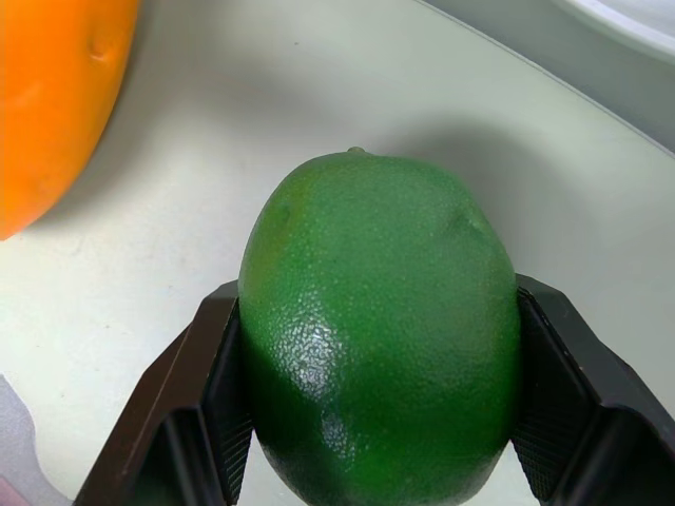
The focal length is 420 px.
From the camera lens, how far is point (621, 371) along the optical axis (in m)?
0.060

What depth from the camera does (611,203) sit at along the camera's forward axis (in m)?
0.101

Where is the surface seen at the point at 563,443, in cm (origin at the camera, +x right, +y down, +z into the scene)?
(3.5, 2.9, 6.2)

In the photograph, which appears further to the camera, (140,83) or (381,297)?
(140,83)

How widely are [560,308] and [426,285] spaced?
0.026 m

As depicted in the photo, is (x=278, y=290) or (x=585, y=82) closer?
(x=278, y=290)

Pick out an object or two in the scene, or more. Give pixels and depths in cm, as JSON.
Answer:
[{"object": "small round green fruit", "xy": [380, 327], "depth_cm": 6.2}]

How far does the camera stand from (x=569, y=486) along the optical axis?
6.2 centimetres

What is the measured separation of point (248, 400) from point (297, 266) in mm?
26

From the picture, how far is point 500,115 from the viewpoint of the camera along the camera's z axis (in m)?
0.105

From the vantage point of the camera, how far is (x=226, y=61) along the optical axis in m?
0.118

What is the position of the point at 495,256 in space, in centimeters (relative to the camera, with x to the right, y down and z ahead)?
(2.8, 0.1, 7.1)

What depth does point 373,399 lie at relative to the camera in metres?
0.061

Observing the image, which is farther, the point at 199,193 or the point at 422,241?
the point at 199,193

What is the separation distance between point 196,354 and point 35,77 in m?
0.067

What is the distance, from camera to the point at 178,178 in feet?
0.398

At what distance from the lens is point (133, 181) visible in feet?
0.405

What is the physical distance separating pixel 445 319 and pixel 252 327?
3.1 centimetres
